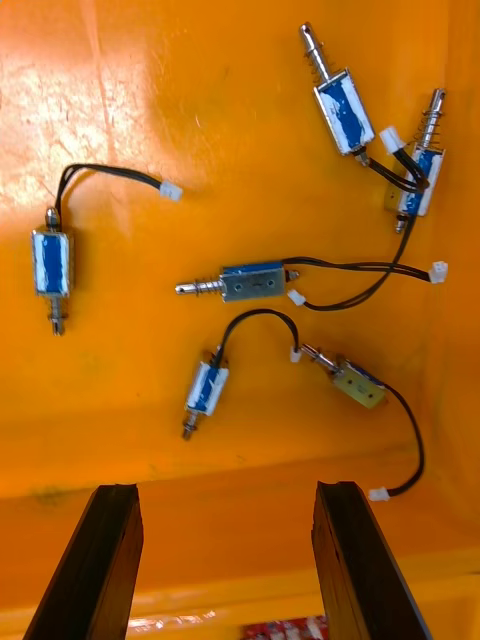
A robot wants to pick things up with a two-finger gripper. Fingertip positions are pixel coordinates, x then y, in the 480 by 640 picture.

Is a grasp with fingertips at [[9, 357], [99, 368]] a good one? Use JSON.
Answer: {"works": false, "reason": "misses"}

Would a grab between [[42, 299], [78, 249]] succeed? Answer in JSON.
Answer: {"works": false, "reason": "finger_hits_object"}

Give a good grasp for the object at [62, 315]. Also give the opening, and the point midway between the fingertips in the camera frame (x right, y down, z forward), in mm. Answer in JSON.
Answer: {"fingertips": [[16, 267], [100, 277]], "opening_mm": 39, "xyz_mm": [-82, -18, 187]}

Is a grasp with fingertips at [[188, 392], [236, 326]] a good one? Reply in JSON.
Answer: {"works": false, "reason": "too_narrow"}

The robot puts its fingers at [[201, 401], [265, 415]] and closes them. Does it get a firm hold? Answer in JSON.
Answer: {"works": false, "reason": "finger_hits_object"}

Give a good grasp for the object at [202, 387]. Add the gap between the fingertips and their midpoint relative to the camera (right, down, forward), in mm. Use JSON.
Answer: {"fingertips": [[173, 367], [240, 385]], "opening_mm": 38, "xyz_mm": [-12, 36, 212]}

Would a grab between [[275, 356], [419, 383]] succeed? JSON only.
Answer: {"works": false, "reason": "blocked"}

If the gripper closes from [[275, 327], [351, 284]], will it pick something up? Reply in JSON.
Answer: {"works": false, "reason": "slips"}

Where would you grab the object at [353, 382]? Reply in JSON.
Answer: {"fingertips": [[313, 391], [385, 352]]}

